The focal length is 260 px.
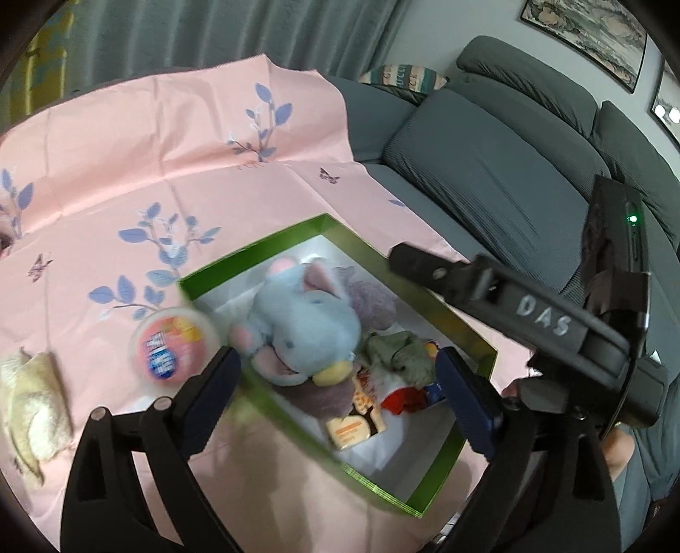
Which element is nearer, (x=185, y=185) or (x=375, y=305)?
(x=375, y=305)

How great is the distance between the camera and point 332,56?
34.39 inches

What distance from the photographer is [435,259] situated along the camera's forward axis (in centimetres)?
11.3

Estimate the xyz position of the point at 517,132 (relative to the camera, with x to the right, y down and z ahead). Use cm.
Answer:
(54.3, -44.6, 57.0)

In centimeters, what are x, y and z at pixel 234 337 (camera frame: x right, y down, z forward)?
(-7.9, 4.4, 18.0)

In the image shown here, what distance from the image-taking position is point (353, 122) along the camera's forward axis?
2.078ft

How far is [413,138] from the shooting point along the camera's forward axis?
2.234 feet

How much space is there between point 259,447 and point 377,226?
404 millimetres

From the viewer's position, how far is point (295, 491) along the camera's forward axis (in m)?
0.165

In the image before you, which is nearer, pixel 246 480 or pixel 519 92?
pixel 246 480

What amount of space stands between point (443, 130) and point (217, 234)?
681 millimetres

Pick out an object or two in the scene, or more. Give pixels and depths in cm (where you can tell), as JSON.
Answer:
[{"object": "pink floral cloth", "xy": [127, 141]}, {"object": "round plastic tub", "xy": [172, 344], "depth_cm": 12.7}, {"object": "cream plush", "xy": [29, 404]}, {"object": "green box", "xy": [271, 246], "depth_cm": 27.1}, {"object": "blue plush elephant", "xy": [306, 314], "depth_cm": 16.8}]

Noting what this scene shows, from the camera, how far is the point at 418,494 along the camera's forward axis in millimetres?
146

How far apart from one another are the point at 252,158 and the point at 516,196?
25.87 inches

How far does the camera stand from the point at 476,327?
0.385 m

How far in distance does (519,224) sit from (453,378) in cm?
64.3

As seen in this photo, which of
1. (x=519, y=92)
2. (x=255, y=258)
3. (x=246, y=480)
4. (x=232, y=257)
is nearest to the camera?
(x=246, y=480)

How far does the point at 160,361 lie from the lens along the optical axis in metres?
0.118
